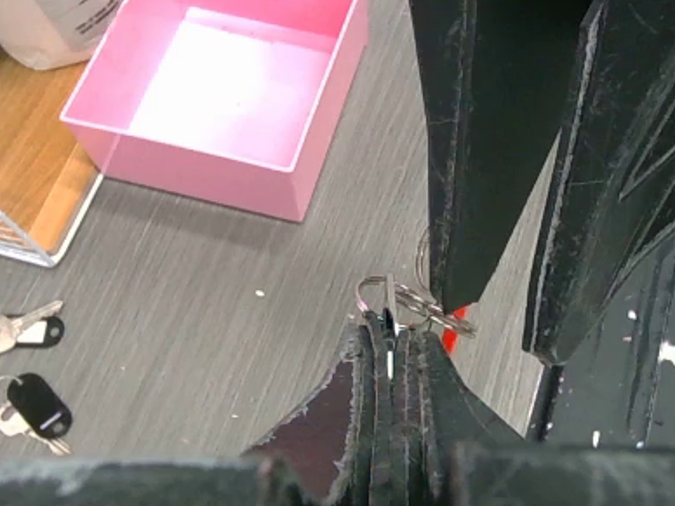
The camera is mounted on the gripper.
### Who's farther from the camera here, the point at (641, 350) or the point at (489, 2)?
point at (641, 350)

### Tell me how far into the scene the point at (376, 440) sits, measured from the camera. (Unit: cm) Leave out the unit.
9

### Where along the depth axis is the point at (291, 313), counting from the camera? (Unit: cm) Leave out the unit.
45

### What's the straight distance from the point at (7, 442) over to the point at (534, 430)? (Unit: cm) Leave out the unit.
32

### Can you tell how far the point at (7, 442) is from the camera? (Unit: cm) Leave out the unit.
43

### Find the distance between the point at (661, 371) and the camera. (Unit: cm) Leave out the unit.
42

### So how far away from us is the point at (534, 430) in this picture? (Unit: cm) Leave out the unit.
41

